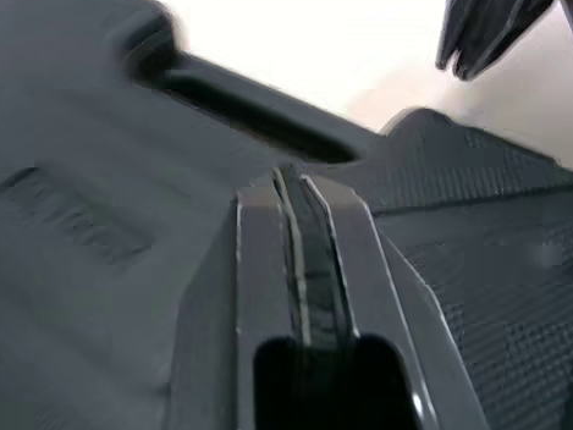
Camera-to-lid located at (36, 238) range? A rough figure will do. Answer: 13cm
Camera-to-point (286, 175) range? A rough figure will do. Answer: 8cm
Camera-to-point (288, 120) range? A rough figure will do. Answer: 16cm
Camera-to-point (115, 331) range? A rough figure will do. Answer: 11cm
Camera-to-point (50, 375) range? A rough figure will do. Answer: 11cm
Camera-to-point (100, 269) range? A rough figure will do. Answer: 12cm
